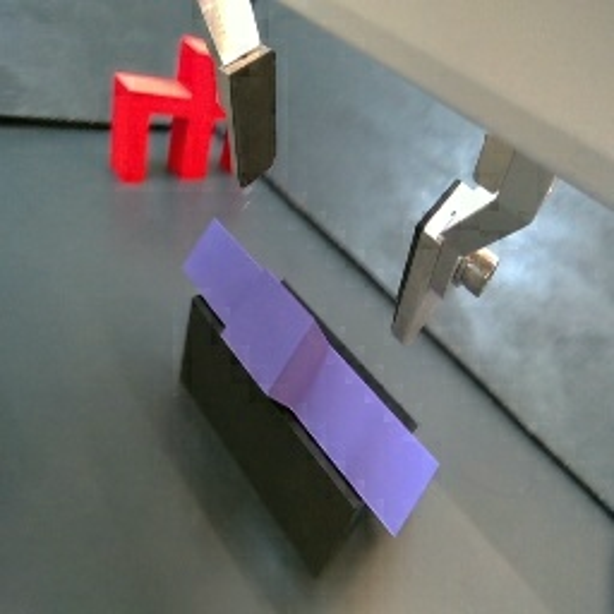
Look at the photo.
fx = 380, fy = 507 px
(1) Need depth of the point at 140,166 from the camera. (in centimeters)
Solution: about 35.9 centimeters
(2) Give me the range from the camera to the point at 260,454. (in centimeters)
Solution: about 19.6 centimeters
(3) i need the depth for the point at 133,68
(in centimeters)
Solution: about 42.9 centimeters
